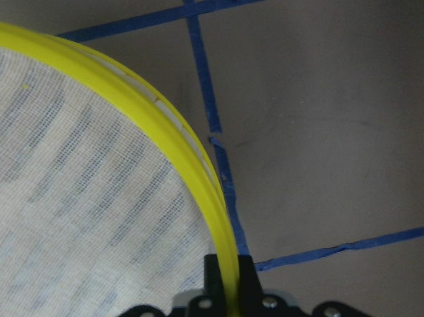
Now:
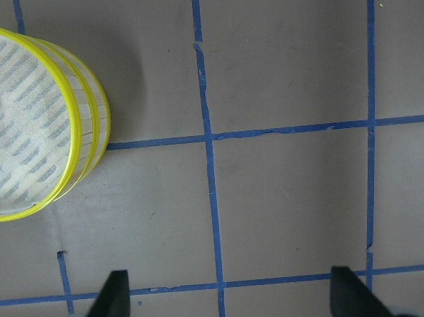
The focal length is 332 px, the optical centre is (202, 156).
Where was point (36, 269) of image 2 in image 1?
out of view
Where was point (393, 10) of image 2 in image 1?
out of view
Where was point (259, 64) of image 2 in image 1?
[314, 154]
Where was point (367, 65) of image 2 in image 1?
out of view
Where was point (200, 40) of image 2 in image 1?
[218, 130]
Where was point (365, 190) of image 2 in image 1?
out of view
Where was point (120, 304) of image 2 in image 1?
on the gripper
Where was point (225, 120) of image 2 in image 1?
[270, 240]
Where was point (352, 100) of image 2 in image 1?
out of view
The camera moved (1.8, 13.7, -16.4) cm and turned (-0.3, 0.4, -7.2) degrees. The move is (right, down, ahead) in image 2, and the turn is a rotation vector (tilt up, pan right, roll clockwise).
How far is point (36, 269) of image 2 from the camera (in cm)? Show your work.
In image 1: out of view, so can't triangulate
Depth by eye ≈ 52.3 cm
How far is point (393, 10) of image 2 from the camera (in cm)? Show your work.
In image 1: out of view, so can't triangulate
Depth by eye ≈ 44.7 cm
